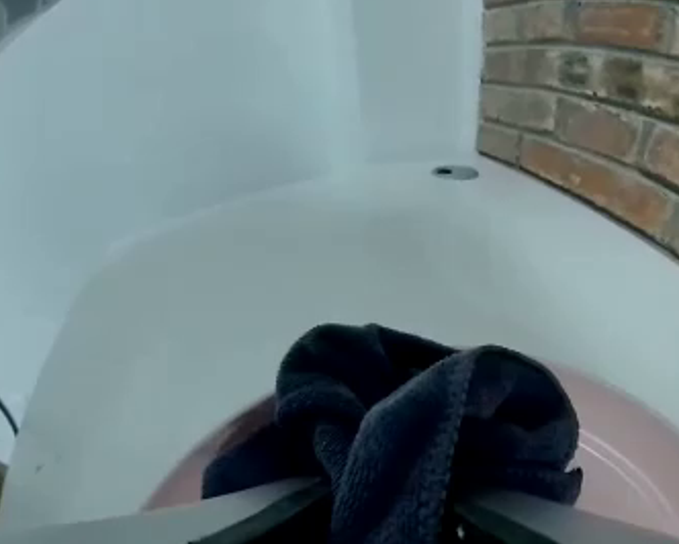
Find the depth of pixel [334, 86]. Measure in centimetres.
Pixel [334, 86] lies at roughly 41.5cm from the camera.
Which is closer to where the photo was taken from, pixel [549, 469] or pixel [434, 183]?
For pixel [549, 469] versus pixel [434, 183], closer to the camera is pixel [549, 469].
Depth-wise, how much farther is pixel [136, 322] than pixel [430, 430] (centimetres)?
The depth gap between pixel [430, 430] and the farther pixel [136, 322] is 17.7cm.
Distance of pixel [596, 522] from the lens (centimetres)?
Pixel [596, 522] has a depth from the camera of 4.4cm.
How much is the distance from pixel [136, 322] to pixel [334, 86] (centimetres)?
Taking depth into account, pixel [136, 322] and pixel [334, 86] are 38.3cm apart.
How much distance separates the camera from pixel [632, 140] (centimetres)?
Pixel [632, 140] has a depth from the camera of 22.8cm.
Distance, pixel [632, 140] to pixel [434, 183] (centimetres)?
The 3D distance between pixel [632, 140] and pixel [434, 183] comes to 23.7cm.
